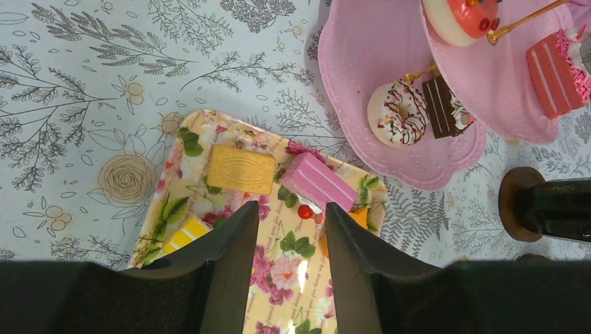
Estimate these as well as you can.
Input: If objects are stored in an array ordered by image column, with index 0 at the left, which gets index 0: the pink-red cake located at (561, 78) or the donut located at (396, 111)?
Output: The donut.
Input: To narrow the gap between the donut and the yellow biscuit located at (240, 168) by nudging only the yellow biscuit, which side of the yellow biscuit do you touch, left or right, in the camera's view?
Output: Left.
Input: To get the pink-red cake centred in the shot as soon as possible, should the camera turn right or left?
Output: Right.
